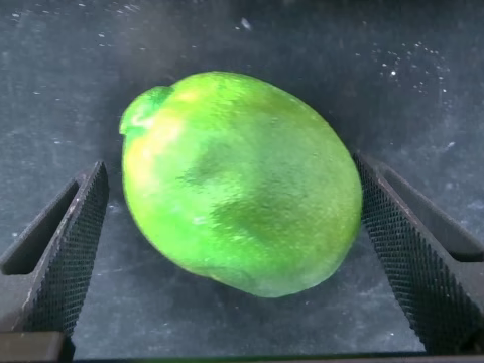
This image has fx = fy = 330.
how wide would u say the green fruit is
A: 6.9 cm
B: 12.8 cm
A
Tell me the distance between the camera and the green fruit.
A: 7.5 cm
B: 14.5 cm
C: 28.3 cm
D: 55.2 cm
A
